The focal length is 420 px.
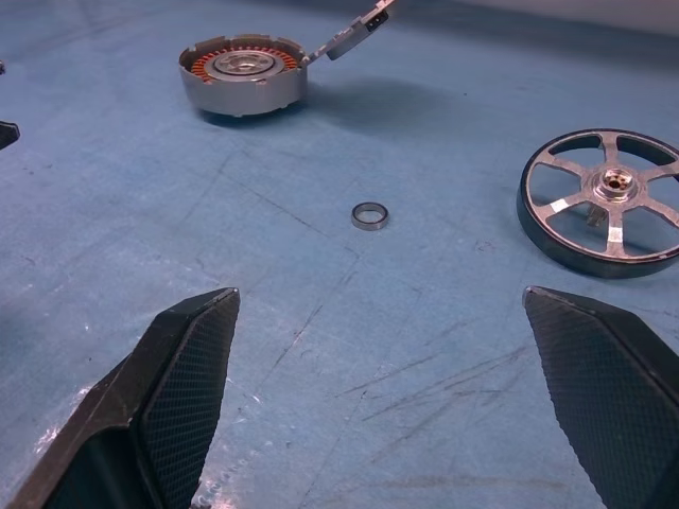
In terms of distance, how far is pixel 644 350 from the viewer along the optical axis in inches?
2.69

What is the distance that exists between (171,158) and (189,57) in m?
0.103

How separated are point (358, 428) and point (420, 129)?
0.232 meters

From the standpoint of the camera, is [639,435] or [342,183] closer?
[639,435]

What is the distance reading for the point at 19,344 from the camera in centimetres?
18.7

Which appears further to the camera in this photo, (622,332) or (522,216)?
(522,216)

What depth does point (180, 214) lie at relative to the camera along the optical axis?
0.817 feet

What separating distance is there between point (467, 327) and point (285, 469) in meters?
0.100

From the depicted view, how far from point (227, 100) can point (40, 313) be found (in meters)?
0.190

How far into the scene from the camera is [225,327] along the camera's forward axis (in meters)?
0.095

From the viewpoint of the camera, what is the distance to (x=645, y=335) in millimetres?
71

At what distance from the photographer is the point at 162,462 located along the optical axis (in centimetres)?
6.4

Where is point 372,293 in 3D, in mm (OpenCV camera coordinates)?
(18, 19, 208)

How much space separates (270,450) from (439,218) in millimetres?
156

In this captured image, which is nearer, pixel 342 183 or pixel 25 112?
pixel 342 183

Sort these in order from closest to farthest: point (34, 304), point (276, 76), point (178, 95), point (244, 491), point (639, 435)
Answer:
point (639, 435)
point (244, 491)
point (34, 304)
point (276, 76)
point (178, 95)

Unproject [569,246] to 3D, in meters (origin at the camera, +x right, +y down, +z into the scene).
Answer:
(0.118, -0.004, 0.209)

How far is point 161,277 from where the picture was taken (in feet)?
0.705

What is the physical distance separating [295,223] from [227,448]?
0.128 m

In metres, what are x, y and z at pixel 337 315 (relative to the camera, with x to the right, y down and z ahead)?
(0.001, 0.029, 0.199)

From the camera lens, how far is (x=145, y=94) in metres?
0.358

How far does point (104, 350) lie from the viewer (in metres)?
0.185

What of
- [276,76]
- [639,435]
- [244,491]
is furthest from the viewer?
[276,76]
